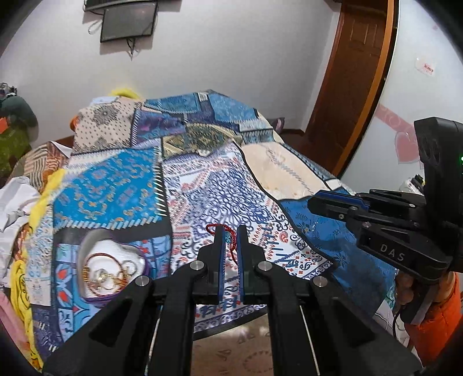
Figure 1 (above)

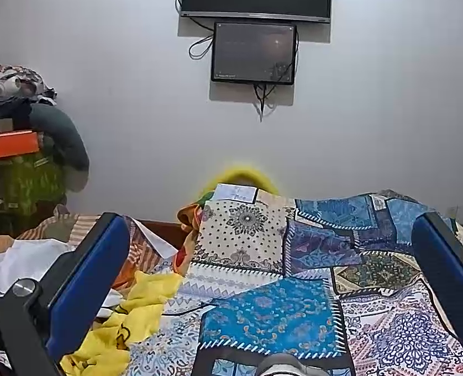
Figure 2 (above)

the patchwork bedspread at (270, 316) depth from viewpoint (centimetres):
54.5
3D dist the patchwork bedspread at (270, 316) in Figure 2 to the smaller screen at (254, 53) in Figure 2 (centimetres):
127.3
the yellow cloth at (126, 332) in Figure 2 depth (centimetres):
57.0
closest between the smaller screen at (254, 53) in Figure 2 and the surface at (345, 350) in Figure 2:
surface at (345, 350) in Figure 2
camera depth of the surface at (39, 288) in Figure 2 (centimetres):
8.2
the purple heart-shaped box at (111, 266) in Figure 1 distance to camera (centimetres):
15.8
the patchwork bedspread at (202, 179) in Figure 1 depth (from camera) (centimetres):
29.6
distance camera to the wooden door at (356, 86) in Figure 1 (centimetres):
125.5
